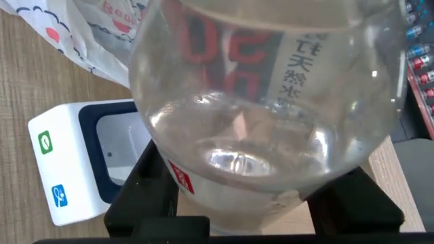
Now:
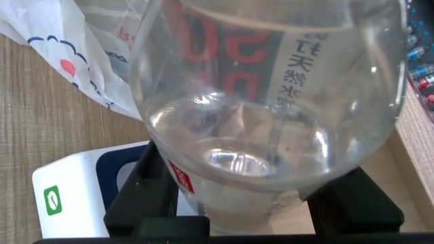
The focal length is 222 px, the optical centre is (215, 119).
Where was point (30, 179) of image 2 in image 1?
[27, 128]
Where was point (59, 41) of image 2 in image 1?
[43, 11]
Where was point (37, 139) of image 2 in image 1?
[31, 97]
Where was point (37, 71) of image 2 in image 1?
[27, 38]
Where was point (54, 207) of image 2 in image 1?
[47, 148]
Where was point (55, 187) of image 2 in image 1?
[47, 131]
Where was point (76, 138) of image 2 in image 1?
[64, 97]
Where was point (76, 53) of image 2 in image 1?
[59, 22]
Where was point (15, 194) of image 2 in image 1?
[15, 138]
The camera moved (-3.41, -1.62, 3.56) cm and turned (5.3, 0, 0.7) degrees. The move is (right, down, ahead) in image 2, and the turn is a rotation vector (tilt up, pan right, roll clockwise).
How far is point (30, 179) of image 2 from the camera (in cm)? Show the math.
Same point in image 1: (27, 128)
Lens distortion: small
With the camera's turn undone = (27, 128) rotated by (-5.3, 0, -0.7) degrees = (26, 151)
Shift in y = 151 − 179 = -28 px
Pixels from centre = 151 − 119 = 32 px
Depth = (focal length × move down − pixels from centre × move ahead) ÷ shift = (222 × (-1.62) − 32 × 3.56) ÷ (-28) = (-359.64 − 113.92) ÷ (-28) = -473.56 ÷ (-28) = 16.9 cm
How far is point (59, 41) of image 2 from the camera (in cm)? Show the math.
Same point in image 1: (43, 11)
Lens distortion: small
With the camera's turn undone = (43, 11) rotated by (-5.3, 0, -0.7) degrees = (49, 37)
Shift in x = 49 − 59 = -10 px
Pixels from centre = 49 − 215 = -166 px
Depth = (focal length × move right − pixels from centre × move ahead) ÷ shift = (222 × (-3.41) − (-166) × 3.56) ÷ (-10) = (-757.02 − (-590.96)) ÷ (-10) = -166.06 ÷ (-10) = 16.6 cm
